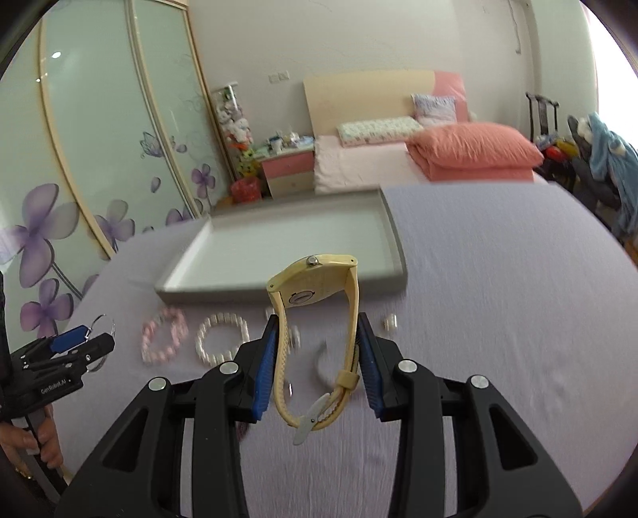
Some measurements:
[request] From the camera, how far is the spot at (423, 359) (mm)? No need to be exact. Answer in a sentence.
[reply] The depth of the spot at (423, 359) is 193 millimetres.
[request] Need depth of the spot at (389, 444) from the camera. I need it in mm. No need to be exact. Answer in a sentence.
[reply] Along the camera's viewing axis, the spot at (389, 444) is 143 millimetres out.
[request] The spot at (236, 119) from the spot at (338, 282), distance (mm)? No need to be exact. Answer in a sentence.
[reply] The real-world distance between the spot at (236, 119) and the spot at (338, 282) is approximately 2169 millimetres.
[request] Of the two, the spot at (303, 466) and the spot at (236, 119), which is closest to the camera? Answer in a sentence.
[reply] Of the spot at (303, 466) and the spot at (236, 119), the lower depth value goes to the spot at (303, 466).
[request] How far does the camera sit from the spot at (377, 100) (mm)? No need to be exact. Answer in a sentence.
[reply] Seen from the camera, the spot at (377, 100) lies at a depth of 1762 millimetres.
